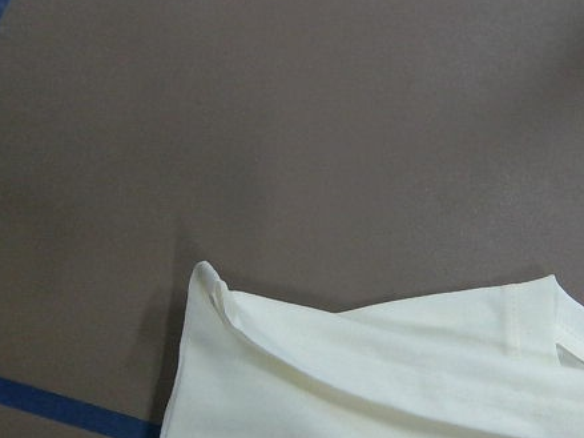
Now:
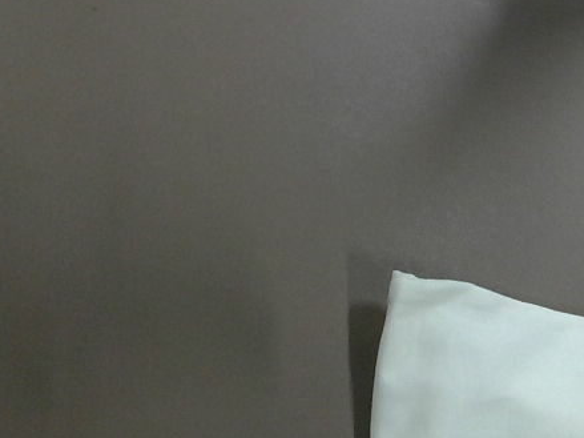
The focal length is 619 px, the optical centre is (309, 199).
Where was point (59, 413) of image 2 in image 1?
[238, 200]
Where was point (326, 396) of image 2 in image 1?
[428, 241]
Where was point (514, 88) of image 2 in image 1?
out of view
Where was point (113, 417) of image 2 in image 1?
[274, 213]
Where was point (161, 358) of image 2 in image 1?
[314, 182]
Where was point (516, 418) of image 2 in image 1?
[570, 299]
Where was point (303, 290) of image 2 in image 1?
[426, 162]
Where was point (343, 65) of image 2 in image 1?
out of view
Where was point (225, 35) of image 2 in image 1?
out of view
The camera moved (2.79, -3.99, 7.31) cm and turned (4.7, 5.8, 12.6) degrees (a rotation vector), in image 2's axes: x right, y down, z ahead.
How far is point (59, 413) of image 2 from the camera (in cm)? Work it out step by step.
Match in image 1: (238, 200)
Lens distortion: small
Without the rotation = (238, 200) rotated by (-4.7, -5.8, -12.6) degrees = (181, 274)
Disparity in y = 274 − 413 = -139 px
Pixels from centre = 274 − 199 = 75 px
Depth = (focal length × move down − pixels from centre × move ahead) / disparity = (619 × (-3.99) − 75 × 7.31) / (-139) = (-2469.81 − 548.25) / (-139) = -3018.06 / (-139) = 21.7 cm
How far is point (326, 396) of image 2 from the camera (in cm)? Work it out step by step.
Match in image 1: (428, 241)
Lens distortion: small
Without the rotation = (428, 241) rotated by (-4.7, -5.8, -12.6) degrees = (377, 271)
Disparity in y = 271 − 396 = -125 px
Pixels from centre = 271 − 199 = 72 px
Depth = (focal length × move down − pixels from centre × move ahead) / disparity = (619 × (-3.99) − 72 × 7.31) / (-125) = (-2469.81 − 526.32) / (-125) = -2996.13 / (-125) = 24.0 cm
